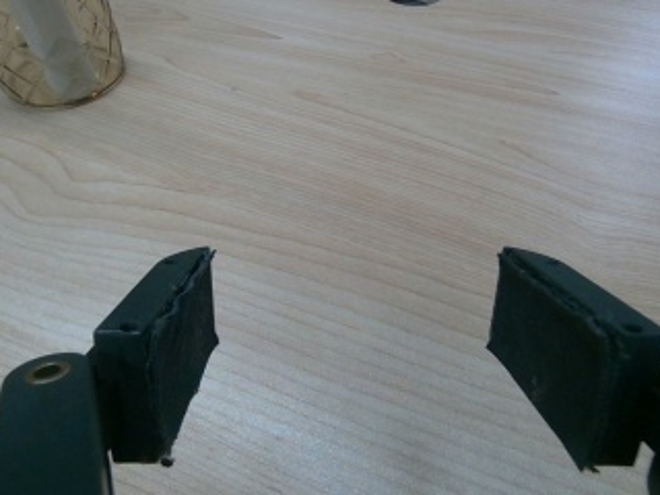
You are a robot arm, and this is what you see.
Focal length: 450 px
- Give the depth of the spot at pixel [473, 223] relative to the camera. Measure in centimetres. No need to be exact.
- ~20 centimetres.
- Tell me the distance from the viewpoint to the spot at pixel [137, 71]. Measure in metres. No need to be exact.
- ~0.27 metres.
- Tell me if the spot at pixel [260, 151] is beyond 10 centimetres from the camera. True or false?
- True.
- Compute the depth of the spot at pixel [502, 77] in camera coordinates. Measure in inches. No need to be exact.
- ~11 inches.
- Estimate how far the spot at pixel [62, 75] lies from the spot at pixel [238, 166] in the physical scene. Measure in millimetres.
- ~111 millimetres.
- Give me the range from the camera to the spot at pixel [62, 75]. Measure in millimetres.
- ~233 millimetres.
